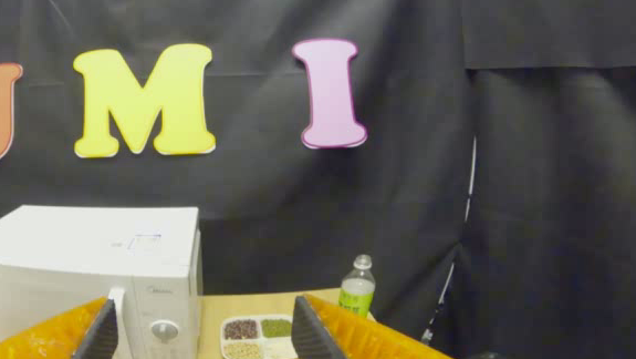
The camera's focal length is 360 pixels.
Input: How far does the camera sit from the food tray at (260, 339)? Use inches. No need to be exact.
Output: 24 in.
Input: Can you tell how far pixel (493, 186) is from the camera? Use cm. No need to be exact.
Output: 96 cm.
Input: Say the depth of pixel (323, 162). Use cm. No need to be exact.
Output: 91 cm.
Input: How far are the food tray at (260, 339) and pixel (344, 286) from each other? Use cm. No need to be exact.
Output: 20 cm.
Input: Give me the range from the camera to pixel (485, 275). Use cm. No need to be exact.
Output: 99 cm.
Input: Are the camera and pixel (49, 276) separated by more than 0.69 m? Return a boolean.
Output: False
